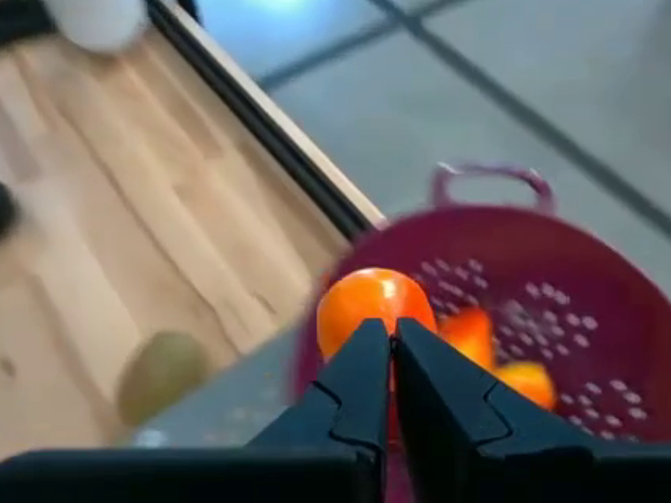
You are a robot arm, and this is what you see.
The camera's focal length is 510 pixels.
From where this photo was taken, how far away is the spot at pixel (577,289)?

8.7 in

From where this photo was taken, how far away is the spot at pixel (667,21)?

78.9 in

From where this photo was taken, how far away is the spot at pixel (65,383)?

15.1 in

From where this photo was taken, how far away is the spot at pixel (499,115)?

67.9 in

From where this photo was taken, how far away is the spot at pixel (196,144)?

20.1 in

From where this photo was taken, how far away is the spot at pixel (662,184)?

61.9 in

